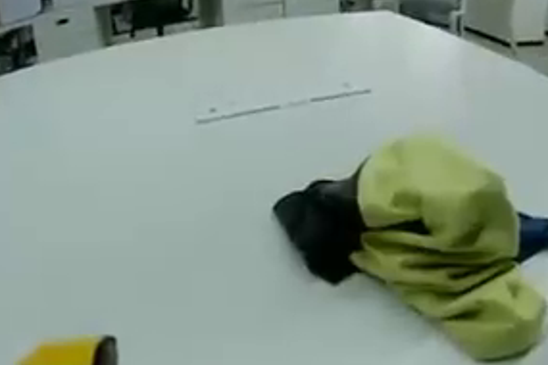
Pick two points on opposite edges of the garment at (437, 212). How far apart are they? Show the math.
True size ≈ 12.5 cm
Endpoints: (396, 292), (467, 156)
Apparent size = √((467 - 396)² + (292 - 156)²) = 153 px
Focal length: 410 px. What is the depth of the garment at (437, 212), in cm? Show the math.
Depth = focal length × true size / apparent size = 410 × 12.5 / 153 = 33.5 cm
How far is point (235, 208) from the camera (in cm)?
41.1
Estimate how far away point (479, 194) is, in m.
0.289
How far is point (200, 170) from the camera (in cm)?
47.0
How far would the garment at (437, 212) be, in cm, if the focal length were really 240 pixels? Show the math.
Depth = focal length × true size / apparent size = 240 × 12.5 / 153 = 19.6 cm
